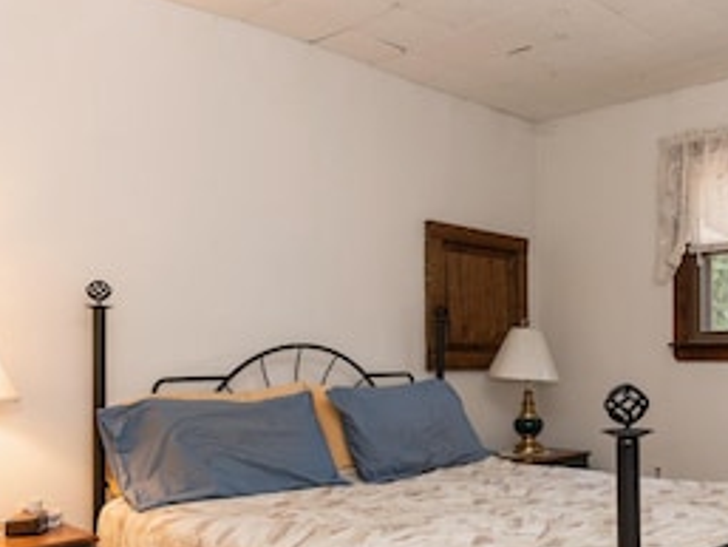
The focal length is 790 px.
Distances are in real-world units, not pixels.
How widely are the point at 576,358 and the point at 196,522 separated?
269 centimetres

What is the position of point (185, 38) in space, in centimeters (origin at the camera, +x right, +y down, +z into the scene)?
(-65, -92, 366)

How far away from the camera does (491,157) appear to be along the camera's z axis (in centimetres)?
467

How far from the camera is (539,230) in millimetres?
4843

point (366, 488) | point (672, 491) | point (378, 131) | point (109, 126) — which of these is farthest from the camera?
point (378, 131)

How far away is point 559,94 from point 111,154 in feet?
7.46

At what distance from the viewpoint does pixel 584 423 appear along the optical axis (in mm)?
4458

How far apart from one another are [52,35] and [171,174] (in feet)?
1.93

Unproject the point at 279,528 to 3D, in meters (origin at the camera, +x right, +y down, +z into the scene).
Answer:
(-0.22, 0.71, 2.27)

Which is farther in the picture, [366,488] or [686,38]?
[686,38]

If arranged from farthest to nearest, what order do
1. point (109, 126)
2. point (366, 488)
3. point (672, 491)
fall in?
point (109, 126), point (366, 488), point (672, 491)

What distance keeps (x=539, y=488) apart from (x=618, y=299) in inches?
76.7

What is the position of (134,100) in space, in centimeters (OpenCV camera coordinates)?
(-81, -64, 351)

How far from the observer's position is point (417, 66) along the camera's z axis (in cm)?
413

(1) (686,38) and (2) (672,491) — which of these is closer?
(2) (672,491)

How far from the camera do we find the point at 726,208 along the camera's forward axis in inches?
150

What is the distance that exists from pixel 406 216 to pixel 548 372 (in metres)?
1.11

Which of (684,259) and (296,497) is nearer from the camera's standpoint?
(296,497)

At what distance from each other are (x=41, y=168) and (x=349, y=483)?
1.55 meters

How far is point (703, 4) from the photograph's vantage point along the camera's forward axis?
10.4 ft

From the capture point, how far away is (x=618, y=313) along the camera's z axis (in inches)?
170

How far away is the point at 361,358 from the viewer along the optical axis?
3.99 meters

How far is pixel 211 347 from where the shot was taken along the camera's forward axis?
11.7 feet
